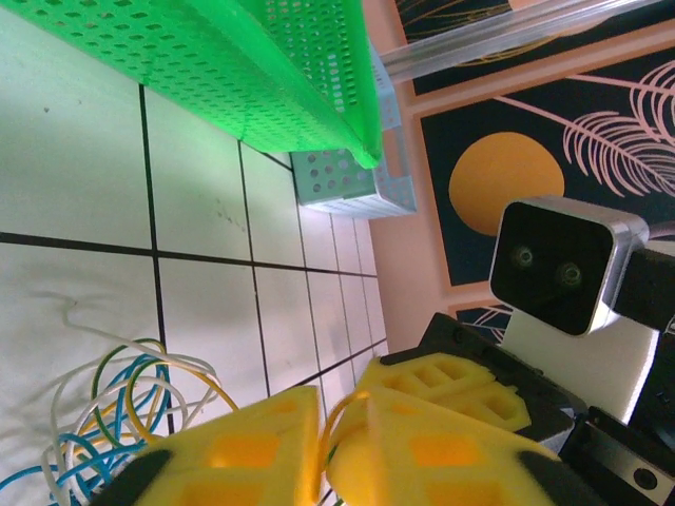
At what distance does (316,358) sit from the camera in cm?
39.2

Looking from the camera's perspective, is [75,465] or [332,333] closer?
[75,465]

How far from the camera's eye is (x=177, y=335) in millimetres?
223

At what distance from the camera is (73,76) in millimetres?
188

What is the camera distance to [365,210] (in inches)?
20.07

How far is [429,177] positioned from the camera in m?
0.738

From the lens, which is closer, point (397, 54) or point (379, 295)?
point (379, 295)

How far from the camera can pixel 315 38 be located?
14.65 inches

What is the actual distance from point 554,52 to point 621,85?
118mm

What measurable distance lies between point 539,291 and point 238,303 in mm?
195

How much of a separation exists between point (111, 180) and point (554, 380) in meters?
0.213

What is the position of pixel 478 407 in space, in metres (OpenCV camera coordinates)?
(0.043, 0.046, 0.124)

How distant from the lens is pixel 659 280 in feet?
0.421

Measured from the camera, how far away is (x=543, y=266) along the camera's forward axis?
0.148 metres

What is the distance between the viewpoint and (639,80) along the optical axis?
0.641m

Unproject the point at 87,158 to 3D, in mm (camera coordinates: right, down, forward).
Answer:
(-112, -44, 187)

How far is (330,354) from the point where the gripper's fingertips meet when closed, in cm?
34.2

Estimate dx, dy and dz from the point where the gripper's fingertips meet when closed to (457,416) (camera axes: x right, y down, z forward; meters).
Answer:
(0.021, -0.005, -0.018)

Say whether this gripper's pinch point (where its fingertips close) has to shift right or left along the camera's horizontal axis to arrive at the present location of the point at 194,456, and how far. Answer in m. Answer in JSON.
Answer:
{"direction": "left", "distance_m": 0.023}

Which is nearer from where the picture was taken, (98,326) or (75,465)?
(75,465)

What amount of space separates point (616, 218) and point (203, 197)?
221 mm

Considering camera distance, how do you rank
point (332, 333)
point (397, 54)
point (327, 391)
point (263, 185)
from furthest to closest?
point (397, 54)
point (332, 333)
point (327, 391)
point (263, 185)

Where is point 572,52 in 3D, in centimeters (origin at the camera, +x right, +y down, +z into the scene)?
(38.8, -33.3, 67.6)

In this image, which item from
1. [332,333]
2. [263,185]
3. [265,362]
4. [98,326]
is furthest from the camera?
[332,333]

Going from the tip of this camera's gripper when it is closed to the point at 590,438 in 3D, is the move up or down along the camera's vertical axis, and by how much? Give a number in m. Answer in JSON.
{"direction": "down", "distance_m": 0.029}

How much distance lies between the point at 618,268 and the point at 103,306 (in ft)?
0.657

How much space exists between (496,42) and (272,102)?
63.1 centimetres
